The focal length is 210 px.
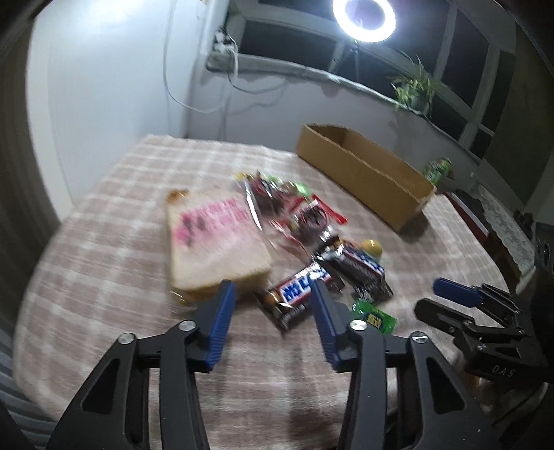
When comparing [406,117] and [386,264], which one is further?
[406,117]

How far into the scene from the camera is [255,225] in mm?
178

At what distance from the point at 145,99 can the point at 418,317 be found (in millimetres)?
553

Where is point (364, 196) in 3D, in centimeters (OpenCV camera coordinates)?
(14.4, -5.4, 31.2)

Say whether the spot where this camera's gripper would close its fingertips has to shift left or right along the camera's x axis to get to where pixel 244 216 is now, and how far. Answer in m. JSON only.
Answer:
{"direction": "left", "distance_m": 0.024}

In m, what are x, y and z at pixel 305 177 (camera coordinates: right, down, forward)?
(0.052, -0.086, 0.339)

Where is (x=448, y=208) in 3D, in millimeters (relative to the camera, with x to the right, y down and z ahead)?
(485, -60, 439)

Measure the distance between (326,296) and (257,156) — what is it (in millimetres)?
307

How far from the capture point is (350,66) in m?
0.61

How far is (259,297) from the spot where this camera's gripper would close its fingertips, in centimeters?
4.1

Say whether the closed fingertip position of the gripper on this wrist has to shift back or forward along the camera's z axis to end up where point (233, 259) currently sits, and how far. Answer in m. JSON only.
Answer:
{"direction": "forward", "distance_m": 0.024}

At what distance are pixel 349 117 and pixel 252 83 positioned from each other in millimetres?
385

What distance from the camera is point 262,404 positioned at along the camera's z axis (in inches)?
4.17

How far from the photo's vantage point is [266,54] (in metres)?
1.08

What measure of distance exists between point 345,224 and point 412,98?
735mm

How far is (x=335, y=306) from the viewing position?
0.09m

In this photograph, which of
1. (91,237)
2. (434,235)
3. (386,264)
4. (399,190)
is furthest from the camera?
(434,235)

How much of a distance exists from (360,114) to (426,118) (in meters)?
0.35

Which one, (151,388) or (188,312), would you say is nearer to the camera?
(151,388)

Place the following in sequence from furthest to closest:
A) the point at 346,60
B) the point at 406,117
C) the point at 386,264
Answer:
the point at 406,117 > the point at 346,60 > the point at 386,264

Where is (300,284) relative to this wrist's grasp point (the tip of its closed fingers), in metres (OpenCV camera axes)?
(0.022, 0.008, 0.033)

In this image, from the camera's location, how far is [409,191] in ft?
1.25

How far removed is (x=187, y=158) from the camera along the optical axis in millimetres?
310

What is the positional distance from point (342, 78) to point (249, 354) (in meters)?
0.84

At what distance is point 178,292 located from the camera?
0.13 meters

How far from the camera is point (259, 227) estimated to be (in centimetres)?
18.1

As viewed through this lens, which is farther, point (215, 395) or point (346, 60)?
point (346, 60)
